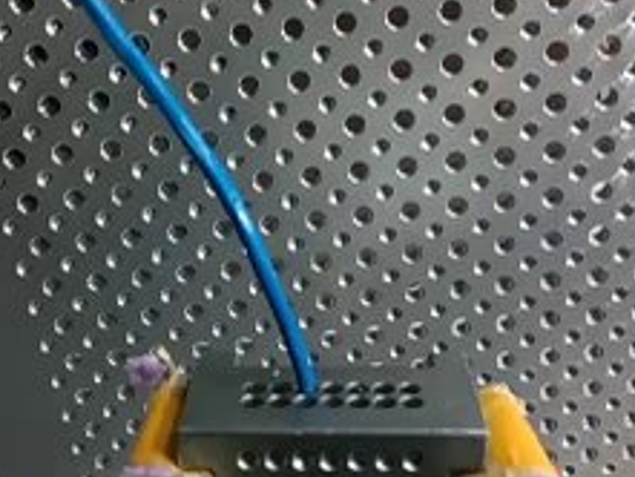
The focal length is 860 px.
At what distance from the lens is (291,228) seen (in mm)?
372

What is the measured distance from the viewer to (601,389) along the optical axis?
1.336 ft

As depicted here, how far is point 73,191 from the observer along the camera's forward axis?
36.6cm

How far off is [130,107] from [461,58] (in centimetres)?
13.3

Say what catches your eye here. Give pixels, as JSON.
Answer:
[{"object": "blue cable", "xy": [205, 159]}, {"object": "grey connector", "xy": [328, 418]}]

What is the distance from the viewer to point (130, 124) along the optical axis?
1.172ft

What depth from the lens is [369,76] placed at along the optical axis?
344 mm

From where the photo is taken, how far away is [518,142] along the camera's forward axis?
0.355 metres

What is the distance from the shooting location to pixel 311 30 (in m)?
0.337

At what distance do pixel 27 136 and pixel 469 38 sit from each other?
7.14 inches

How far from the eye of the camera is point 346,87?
1.135ft

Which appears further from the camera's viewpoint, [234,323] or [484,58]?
[234,323]

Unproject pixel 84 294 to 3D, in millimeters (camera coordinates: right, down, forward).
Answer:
(-104, 25, 387)

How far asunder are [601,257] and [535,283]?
30 mm

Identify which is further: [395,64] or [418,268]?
[418,268]

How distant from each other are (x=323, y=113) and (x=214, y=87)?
45 mm

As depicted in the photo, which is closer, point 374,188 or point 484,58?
point 484,58

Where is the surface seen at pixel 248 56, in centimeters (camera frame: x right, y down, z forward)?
(-2.7, -7.1, 34.1)
